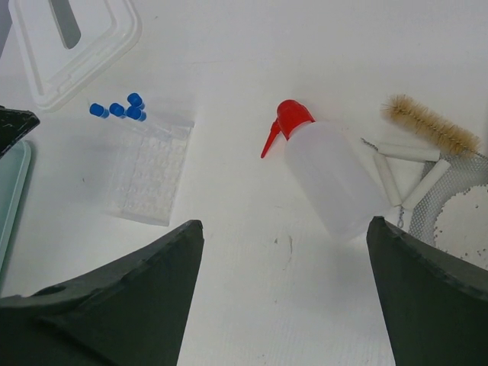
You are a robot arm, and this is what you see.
### After a horizontal flip of this frame, like a selfie preview, where would the white squeeze bottle at pixel column 342, row 191 appear: left or right?
left

### Hit the white squeeze bottle at pixel column 342, row 191 sideways toward the nearest side edge of the frame. Which way is that, left or right?
right

